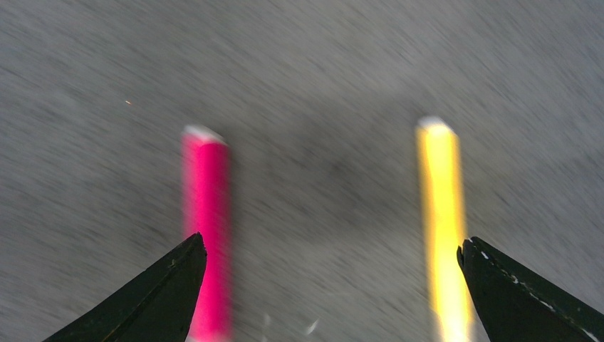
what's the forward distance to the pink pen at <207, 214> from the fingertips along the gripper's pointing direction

~12.6 cm

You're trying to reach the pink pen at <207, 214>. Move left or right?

Left

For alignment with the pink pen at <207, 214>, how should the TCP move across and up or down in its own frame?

5.7 cm left, 7.2 cm down

